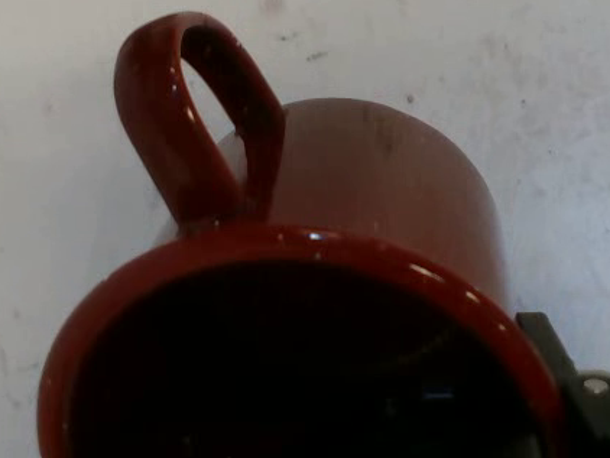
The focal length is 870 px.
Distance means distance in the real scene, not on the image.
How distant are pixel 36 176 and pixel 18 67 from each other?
4.3cm

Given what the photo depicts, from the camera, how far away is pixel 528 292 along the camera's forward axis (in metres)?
0.258

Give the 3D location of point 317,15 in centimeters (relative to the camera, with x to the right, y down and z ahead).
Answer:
(0.4, -7.3, 29.6)

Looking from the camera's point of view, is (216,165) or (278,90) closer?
(216,165)

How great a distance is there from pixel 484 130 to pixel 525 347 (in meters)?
0.152

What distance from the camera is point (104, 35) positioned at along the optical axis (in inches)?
12.45

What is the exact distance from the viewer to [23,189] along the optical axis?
0.311 metres

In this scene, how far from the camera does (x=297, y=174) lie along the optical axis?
146mm

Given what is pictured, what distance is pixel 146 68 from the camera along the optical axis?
133mm

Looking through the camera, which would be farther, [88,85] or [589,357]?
[88,85]

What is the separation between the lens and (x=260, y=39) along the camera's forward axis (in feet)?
0.983

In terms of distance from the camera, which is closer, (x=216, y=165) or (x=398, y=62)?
(x=216, y=165)

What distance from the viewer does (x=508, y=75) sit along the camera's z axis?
274mm

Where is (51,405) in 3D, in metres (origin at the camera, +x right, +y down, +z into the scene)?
(-0.040, 0.028, 0.142)

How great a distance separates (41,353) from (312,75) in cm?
12.8

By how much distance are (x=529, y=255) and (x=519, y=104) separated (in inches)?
1.90

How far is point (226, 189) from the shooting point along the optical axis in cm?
13.5

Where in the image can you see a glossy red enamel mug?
(323, 302)
